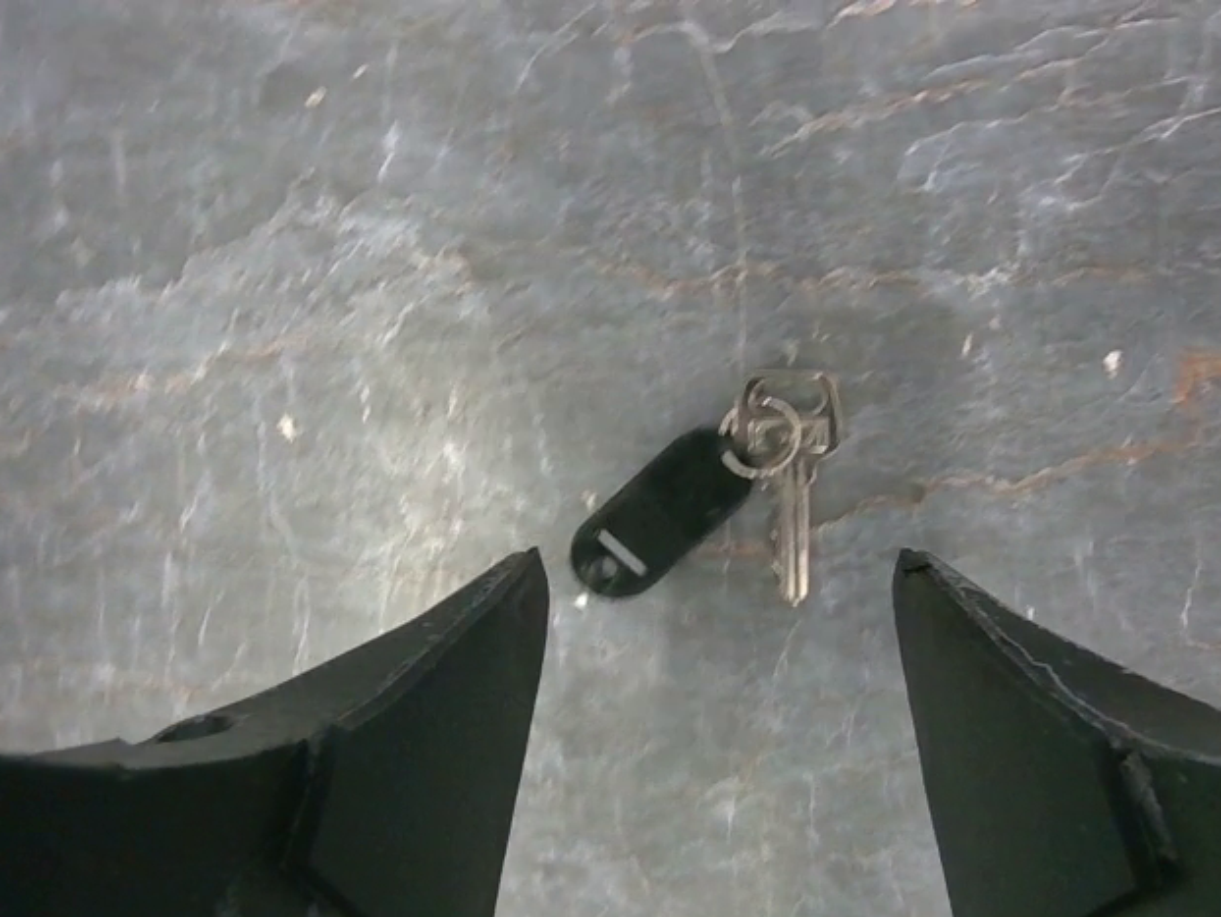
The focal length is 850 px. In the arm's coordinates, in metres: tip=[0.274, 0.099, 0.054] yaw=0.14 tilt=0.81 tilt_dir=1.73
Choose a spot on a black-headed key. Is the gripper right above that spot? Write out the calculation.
Black-headed key: pixel (682, 495)
Where the gripper would land: (725, 531)
Error right in the picture ≈ -0.009 m
Error up in the picture ≈ 0.008 m
Picture right, in the arm's axes = (cos(yaw), sin(yaw)) = (cos(0.14), sin(0.14)) = (0.990, 0.140)
Picture up, in the arm's axes = (-sin(yaw), cos(yaw)) = (-0.140, 0.990)
Move = error right × picture right + error up × picture up = -0.009 × (0.990, 0.140) + 0.008 × (-0.140, 0.990) = (-0.010, 0.007) m
Target = tip + move = (0.274, 0.099) + (-0.010, 0.007) = (0.264, 0.106) m
Length of the move = √((-0.010)² + 0.007²) = 0.012 m
Lined up (within 0.02 m)? 0.012 < 0.02, so yes
